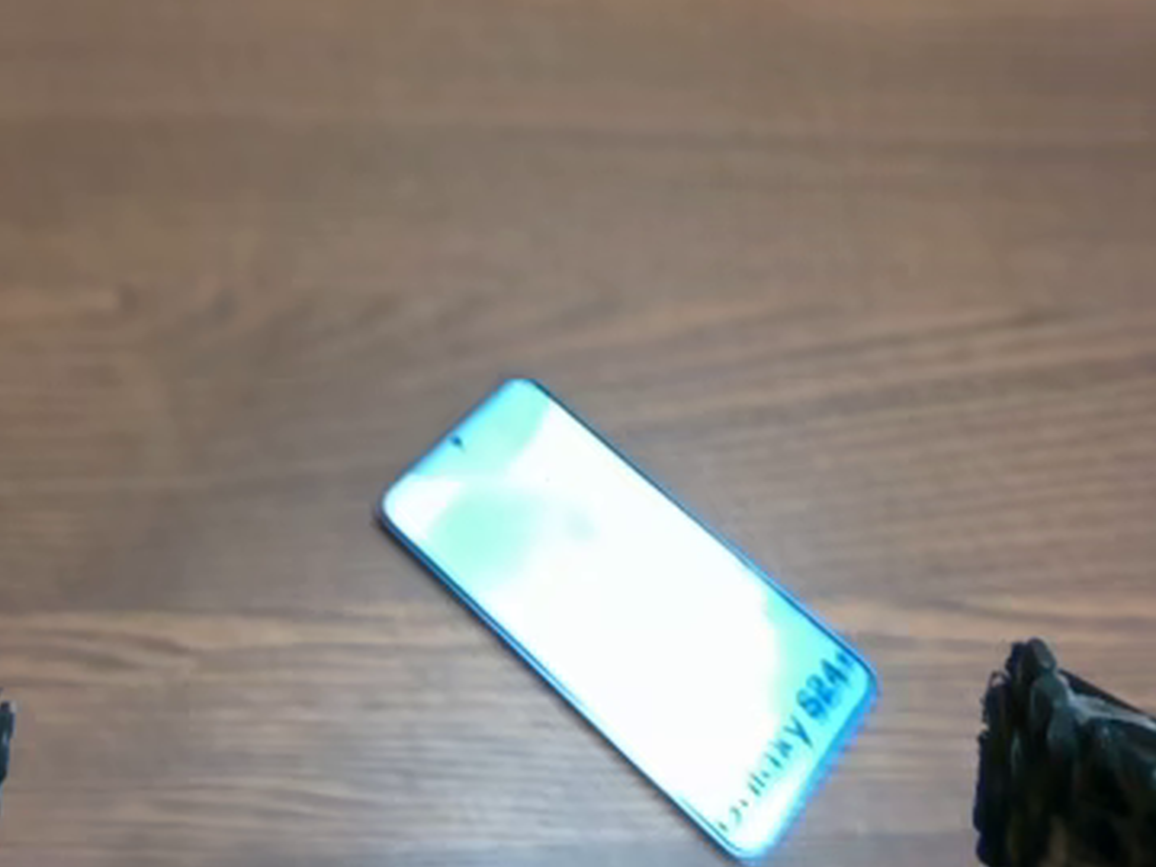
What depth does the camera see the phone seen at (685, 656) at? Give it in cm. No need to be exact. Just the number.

33

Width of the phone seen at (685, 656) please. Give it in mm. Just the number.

73

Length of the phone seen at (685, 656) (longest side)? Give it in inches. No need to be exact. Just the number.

6

